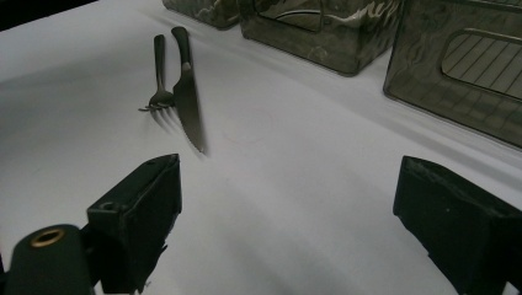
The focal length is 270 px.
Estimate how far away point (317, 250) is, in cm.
13.7
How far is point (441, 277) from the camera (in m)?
0.122
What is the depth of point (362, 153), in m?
0.175
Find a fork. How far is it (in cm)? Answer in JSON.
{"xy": [161, 96], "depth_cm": 24.2}
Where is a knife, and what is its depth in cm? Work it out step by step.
Location: (184, 90)
Edge pixels: (172, 92), (195, 88)
Size in the image = sqrt((195 - 172)**2 + (92 - 88)**2) = 23 px
Physical size ~ 2.2 cm
Depth = focal length * physical size / size in the image = 270 * 2.2 / 23 = 25.8 cm
